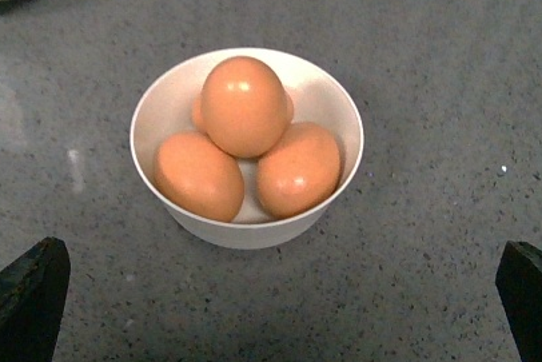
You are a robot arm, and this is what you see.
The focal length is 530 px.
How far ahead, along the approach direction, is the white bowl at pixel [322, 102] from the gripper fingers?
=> About 7.4 in.
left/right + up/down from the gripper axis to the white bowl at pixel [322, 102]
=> 1.7 in to the right / 2.4 in down.
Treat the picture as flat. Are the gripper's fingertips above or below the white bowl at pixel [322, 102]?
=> Below.
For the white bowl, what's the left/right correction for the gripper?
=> 1.7 in to the right.
